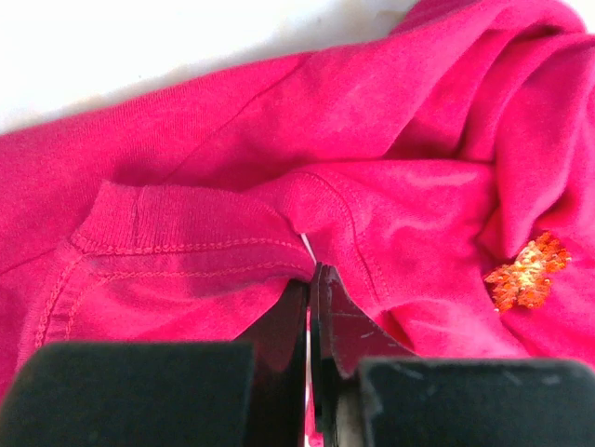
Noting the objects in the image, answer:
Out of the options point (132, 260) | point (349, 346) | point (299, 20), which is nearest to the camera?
point (349, 346)

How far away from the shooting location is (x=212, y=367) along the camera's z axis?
0.110 feet

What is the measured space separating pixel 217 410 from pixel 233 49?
13.5 cm

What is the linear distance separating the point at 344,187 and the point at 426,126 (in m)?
0.048

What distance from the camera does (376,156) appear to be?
0.510ft

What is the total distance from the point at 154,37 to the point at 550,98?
0.148 m

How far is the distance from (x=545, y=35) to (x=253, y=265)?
0.151m

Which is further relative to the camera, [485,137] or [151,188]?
[485,137]

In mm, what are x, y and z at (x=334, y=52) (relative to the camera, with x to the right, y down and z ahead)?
(13, -59, 139)

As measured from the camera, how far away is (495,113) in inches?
6.15

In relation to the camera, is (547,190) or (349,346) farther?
(547,190)

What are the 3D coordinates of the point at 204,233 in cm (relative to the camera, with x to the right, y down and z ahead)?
(-2.9, 0.3, 12.7)

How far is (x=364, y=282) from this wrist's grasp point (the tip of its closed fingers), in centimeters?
1.9

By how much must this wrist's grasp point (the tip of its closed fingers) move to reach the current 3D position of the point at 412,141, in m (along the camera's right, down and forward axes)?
(0.041, -0.054, 0.016)

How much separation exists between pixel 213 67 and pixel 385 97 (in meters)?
0.061

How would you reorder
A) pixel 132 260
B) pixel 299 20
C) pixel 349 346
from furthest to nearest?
pixel 299 20
pixel 132 260
pixel 349 346

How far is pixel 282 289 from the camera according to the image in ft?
0.435

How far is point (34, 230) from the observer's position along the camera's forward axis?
13.1cm

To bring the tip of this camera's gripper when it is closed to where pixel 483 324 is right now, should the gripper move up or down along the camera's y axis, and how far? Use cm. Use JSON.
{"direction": "down", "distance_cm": 2.5}

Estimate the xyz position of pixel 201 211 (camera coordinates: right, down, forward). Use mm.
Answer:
(-30, -4, 129)

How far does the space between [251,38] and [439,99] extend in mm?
76

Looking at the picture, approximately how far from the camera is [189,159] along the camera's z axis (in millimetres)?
143

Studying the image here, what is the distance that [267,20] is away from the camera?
143 mm

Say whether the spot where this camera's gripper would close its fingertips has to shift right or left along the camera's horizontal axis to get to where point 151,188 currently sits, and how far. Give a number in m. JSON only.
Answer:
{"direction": "left", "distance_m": 0.053}

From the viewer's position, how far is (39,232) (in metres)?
0.132

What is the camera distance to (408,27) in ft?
0.511

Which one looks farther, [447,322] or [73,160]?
[447,322]
